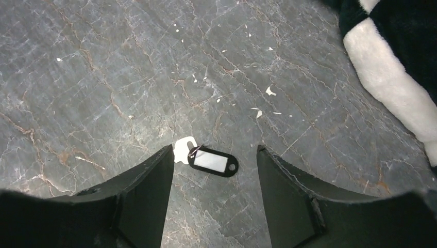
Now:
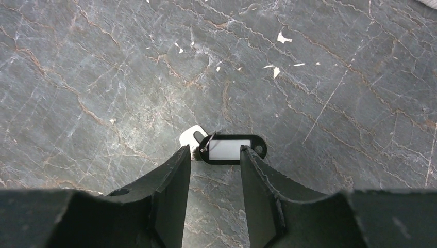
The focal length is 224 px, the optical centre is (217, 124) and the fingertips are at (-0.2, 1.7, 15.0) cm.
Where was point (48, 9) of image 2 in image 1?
[111, 28]
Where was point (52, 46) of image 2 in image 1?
[105, 53]
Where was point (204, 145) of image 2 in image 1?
[192, 152]
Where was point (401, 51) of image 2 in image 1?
[351, 123]
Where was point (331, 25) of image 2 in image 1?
[306, 92]
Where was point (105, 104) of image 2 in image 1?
[129, 103]
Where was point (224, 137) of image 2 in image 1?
[209, 151]
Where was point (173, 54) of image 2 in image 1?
[189, 81]
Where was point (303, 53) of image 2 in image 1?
[282, 106]
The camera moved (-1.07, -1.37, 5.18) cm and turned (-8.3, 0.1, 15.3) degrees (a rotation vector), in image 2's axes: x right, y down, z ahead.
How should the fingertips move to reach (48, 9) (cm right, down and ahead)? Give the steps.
Same point in image 1: (111, 28)
Lens distortion: small
With the camera's turn undone = (111, 28) rotated by (8.3, -0.1, -15.3) degrees = (76, 22)
Parallax in x = 76 - 48 = 28 px
Pixels from centre = 76 - 217 = -141 px
Depth = (focal length * move right - pixels from centre * move ahead) / parallax = (224 * (-1.07) - (-141) * 5.18) / 28 = (-239.68 - (-730.38)) / 28 = 490.7 / 28 = 17.5 cm
Right of the camera: about -13.4 cm
Down from the camera: about -9.1 cm
From the fingertips = (right, down, depth) - fingertips = (-13.4, -9.1, 17.5) - (-0.2, 1.7, 15.0) = (-13.2, -10.8, 2.5) cm
Between the fingers? no
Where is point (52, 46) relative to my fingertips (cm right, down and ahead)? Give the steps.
Same point in image 1: (105, 53)
Lens distortion: small
With the camera's turn undone = (105, 53) rotated by (8.3, -0.1, -15.3) degrees = (79, 50)
Parallax in x = 79 - 52 = 27 px
Pixels from centre = 79 - 217 = -138 px
Depth = (focal length * move right - pixels from centre * move ahead) / parallax = (224 * (-1.07) - (-138) * 5.18) / 27 = (-239.68 - (-714.84)) / 27 = 475.16 / 27 = 17.6 cm
Right of the camera: about -13.2 cm
Down from the camera: about -6.2 cm
From the fingertips = (right, down, depth) - fingertips = (-13.2, -6.2, 17.6) - (-0.2, 1.7, 15.0) = (-13.0, -7.9, 2.6) cm
Between the fingers? no
